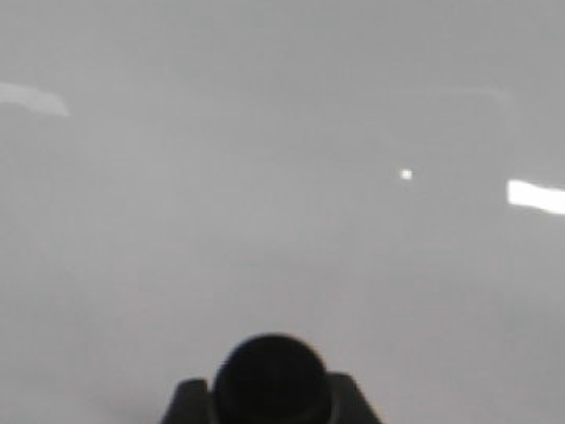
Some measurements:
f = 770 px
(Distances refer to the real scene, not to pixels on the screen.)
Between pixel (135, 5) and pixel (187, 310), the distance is 106 mm.
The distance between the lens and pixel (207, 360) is 205 mm.
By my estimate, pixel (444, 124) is 224 mm from the camera.
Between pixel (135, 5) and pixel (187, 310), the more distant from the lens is pixel (135, 5).
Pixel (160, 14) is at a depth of 250 mm.
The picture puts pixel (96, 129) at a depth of 236 mm.
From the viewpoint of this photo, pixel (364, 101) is 230 mm away.
